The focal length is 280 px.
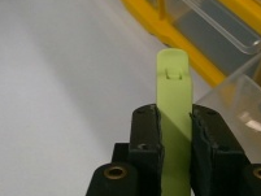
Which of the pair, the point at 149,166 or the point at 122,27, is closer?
the point at 149,166

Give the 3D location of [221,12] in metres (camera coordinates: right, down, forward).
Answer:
(0.061, -0.058, 0.188)

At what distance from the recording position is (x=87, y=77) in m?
0.306

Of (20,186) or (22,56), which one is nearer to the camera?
(20,186)

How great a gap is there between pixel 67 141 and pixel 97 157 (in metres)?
0.037

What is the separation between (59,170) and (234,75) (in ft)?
0.590

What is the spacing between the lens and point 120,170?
0.066 meters

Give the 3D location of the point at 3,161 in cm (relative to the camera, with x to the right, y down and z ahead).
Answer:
(-12.3, 6.2, 27.7)

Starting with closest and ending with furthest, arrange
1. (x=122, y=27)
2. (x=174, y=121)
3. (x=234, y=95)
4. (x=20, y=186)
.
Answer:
(x=174, y=121), (x=234, y=95), (x=20, y=186), (x=122, y=27)

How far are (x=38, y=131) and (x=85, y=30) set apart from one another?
130mm

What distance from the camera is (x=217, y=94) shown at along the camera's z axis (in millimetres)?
171

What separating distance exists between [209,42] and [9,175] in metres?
0.221

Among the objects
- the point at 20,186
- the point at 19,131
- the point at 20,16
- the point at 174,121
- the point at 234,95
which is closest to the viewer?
the point at 174,121

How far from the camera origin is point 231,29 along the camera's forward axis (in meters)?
0.186

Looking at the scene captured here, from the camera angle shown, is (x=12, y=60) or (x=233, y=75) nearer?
(x=233, y=75)

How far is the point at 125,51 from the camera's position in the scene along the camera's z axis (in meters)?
0.314

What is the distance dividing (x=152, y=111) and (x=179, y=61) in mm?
20

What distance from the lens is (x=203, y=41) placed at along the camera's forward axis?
251mm

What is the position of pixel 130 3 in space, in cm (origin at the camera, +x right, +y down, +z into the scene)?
(0.0, -10.4, 31.4)

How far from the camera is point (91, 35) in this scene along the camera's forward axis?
332 mm

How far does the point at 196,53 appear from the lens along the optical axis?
0.269 m

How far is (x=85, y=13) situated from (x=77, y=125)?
0.146 m

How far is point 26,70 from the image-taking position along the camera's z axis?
1.064 feet
